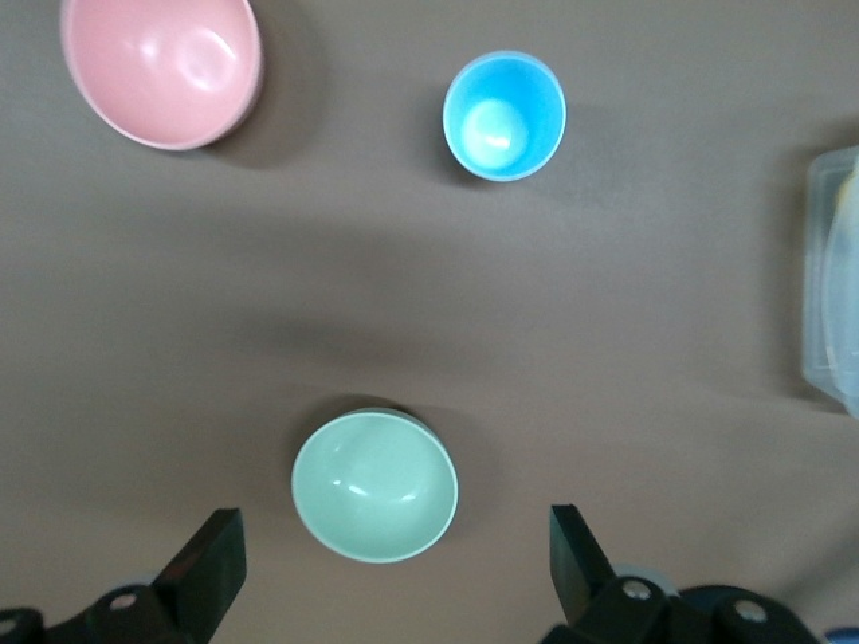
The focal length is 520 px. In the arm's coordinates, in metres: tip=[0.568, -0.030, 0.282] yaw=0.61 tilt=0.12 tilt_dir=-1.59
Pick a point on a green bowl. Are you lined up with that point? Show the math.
Green bowl: pixel (373, 475)
Going straight down, the gripper lands at: (440, 324)
Offset right in the picture ≈ -0.060 m
Offset up in the picture ≈ -0.136 m
Picture right, in the arm's axes = (cos(yaw), sin(yaw)) = (cos(0.61), sin(0.61)) = (0.820, 0.573)
Picture up, in the arm's axes = (-sin(yaw), cos(yaw)) = (-0.573, 0.820)
Move = offset right * picture right + offset up * picture up = -0.060 * (0.820, 0.573) + (-0.136) * (-0.573, 0.820) = (0.029, -0.146) m
Target = tip + move = (0.568, -0.030) + (0.029, -0.146) = (0.597, -0.176) m
Length of the move = sqrt(0.029^2 + (-0.146)^2) = 0.149 m
Lined up (within 0.02 m)? 0.149 >= 0.02, so no
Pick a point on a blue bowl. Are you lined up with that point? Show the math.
Blue bowl: pixel (505, 108)
Going straight down, the gripper lands at: (440, 324)
Offset right in the picture ≈ 0.050 m
Offset up in the picture ≈ 0.169 m
Picture right, in the arm's axes = (cos(yaw), sin(yaw)) = (cos(0.61), sin(0.61)) = (0.820, 0.573)
Picture up, in the arm's axes = (-sin(yaw), cos(yaw)) = (-0.573, 0.820)
Move = offset right * picture right + offset up * picture up = 0.050 * (0.820, 0.573) + 0.169 * (-0.573, 0.820) = (-0.056, 0.167) m
Target = tip + move = (0.568, -0.030) + (-0.056, 0.167) = (0.512, 0.137) m
Length of the move = sqrt((-0.056)^2 + 0.167^2) = 0.176 m
Lined up (within 0.02 m)? 0.176 >= 0.02, so no
